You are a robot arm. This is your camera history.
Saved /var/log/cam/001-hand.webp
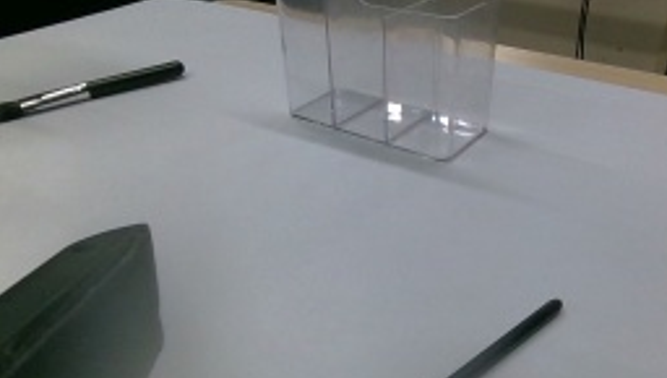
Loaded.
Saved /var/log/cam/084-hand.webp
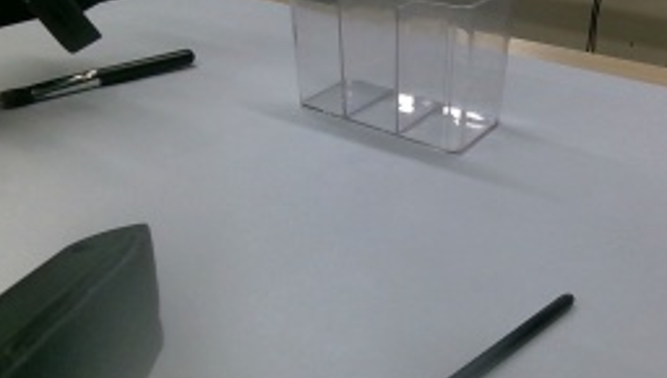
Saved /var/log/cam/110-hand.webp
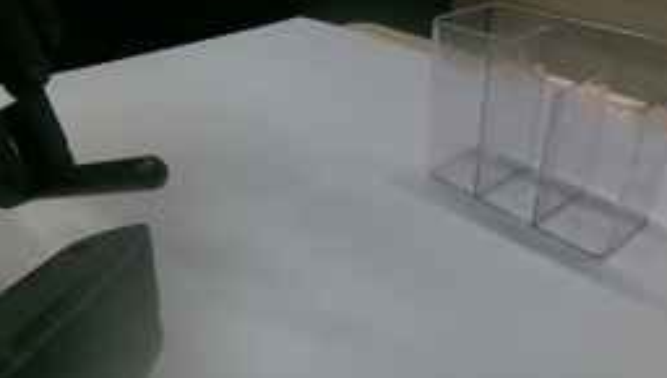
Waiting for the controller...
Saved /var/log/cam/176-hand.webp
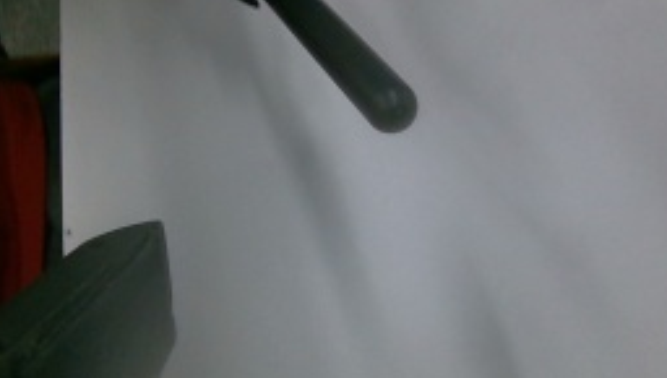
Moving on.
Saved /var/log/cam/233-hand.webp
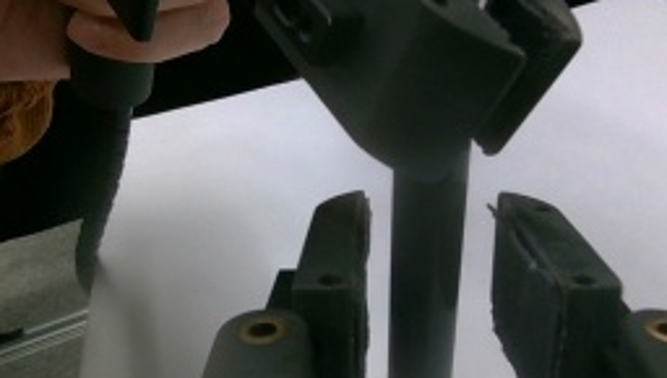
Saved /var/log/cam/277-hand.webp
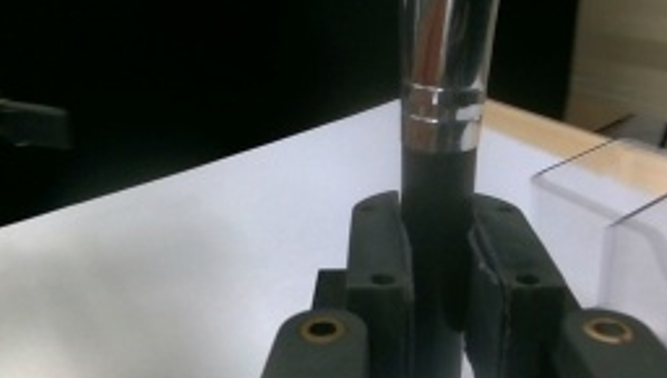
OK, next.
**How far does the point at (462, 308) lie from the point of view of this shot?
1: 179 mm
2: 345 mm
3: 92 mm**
3

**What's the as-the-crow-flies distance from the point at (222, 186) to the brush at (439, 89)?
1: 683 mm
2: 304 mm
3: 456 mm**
3

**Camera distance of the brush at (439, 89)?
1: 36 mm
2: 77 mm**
2

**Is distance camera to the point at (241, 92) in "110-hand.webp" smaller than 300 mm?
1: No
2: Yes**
1

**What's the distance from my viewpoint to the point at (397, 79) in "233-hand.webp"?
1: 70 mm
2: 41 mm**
1

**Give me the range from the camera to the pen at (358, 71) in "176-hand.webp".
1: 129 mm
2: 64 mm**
1

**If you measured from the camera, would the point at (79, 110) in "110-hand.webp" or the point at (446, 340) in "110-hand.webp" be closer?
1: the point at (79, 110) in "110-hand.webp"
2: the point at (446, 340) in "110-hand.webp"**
2

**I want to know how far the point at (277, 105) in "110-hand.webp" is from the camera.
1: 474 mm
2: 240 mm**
1

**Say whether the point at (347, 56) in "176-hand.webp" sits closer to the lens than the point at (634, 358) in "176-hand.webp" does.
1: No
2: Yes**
2

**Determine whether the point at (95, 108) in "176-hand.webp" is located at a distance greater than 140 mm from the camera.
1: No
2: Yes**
2

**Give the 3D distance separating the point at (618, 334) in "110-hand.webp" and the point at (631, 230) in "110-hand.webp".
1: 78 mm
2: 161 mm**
1

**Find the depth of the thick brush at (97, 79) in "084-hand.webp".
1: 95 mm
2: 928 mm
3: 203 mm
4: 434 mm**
4

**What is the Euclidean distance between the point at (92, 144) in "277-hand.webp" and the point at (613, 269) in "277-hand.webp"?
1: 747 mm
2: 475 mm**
1

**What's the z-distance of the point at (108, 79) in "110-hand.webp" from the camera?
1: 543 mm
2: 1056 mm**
1

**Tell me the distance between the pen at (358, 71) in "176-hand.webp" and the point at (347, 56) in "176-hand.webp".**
6 mm

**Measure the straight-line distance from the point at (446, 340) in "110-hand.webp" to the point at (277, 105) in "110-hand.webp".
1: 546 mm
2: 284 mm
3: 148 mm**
2

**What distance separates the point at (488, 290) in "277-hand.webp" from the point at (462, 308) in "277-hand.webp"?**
14 mm

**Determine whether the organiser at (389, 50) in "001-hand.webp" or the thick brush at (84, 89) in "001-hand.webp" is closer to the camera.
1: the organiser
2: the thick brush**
1

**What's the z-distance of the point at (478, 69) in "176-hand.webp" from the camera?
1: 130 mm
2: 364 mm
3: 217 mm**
3

